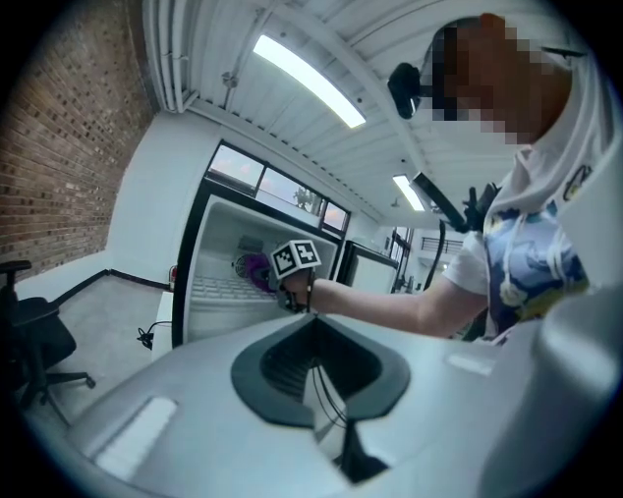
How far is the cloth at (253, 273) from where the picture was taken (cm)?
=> 40.5 cm
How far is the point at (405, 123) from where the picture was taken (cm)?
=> 108.4 cm
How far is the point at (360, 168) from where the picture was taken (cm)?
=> 231.3 cm
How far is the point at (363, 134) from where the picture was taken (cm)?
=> 154.3 cm
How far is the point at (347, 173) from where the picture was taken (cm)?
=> 259.0 cm
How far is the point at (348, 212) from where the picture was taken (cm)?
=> 382.2 cm
